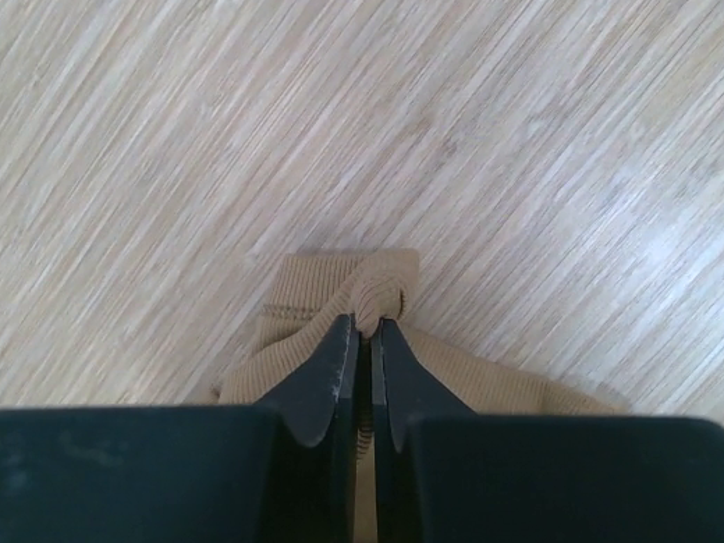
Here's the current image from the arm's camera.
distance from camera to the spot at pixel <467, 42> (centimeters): 18
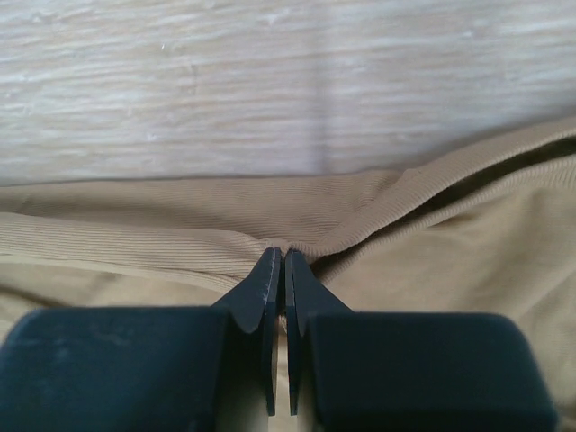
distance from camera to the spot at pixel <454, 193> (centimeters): 17
